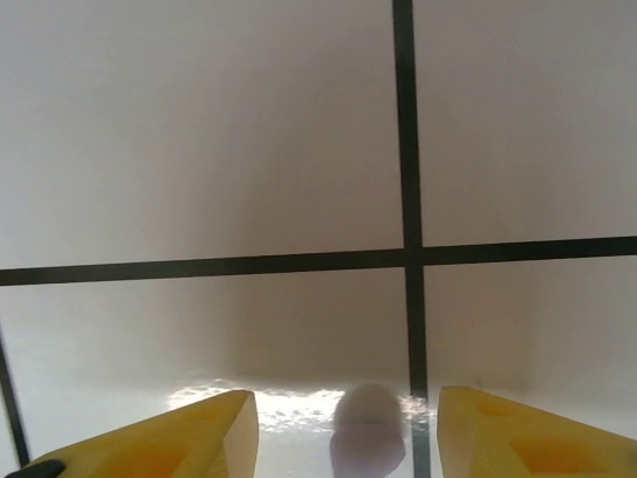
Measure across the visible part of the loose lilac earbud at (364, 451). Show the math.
Real size ≈ 1.8 cm
Edge pixels: (329, 451), (405, 451)
Apparent size = 405 − 329 = 76 px
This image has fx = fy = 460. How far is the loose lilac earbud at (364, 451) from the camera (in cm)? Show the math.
Depth = focal length × real size ÷ apparent size = 460 × 1.8 ÷ 76 = 10.9 cm
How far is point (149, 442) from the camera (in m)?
0.070
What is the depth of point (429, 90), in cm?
8.9
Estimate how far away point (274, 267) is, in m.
0.100
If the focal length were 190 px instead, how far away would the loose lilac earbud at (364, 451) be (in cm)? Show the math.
Depth = focal length × real size ÷ apparent size = 190 × 1.8 ÷ 76 = 4.5 cm
